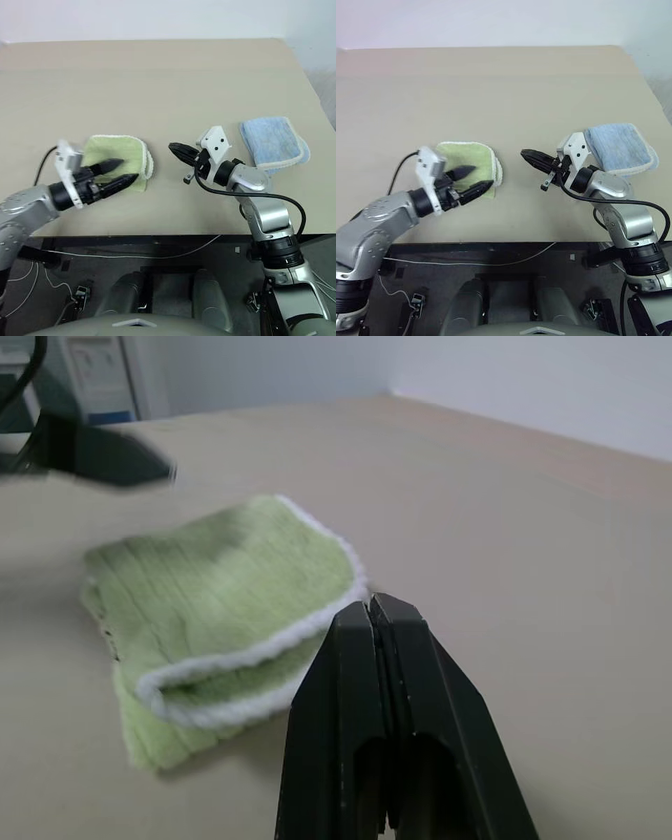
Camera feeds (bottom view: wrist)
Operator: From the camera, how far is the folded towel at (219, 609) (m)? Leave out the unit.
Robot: 0.203
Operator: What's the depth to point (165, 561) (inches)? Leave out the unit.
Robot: 9.5
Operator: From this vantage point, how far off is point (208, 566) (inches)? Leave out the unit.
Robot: 9.3
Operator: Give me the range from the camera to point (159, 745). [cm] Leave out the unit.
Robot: 15.9
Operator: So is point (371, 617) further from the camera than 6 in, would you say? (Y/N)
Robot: N.
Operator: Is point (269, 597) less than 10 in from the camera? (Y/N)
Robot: Y.
